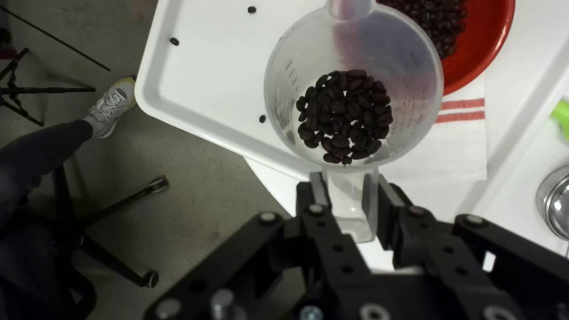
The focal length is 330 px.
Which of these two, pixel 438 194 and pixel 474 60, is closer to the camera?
pixel 474 60

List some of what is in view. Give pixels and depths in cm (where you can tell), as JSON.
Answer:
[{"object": "orange bowl", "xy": [486, 40], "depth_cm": 32.8}, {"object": "clear jar", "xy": [411, 102]}]

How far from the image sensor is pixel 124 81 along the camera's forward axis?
113.3cm

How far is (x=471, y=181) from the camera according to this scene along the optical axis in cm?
40.5

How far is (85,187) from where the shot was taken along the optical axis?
53.68 inches

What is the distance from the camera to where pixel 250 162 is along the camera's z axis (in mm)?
439

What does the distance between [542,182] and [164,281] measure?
1.449 meters

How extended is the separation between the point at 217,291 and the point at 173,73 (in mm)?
386

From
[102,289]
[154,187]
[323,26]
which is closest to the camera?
[323,26]

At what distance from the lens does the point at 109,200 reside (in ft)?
4.490

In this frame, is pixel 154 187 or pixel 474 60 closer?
pixel 474 60

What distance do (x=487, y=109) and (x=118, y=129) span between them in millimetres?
1264

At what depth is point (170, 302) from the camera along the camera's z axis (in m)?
0.085

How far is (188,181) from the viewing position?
1.304m

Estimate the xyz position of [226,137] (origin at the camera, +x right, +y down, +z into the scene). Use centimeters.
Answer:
(-7.4, -2.9, 41.7)

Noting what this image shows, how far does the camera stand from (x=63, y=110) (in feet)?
4.172

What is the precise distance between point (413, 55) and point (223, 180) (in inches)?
46.66

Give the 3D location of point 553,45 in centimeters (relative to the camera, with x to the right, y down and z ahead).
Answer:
(29.1, -12.4, 35.3)
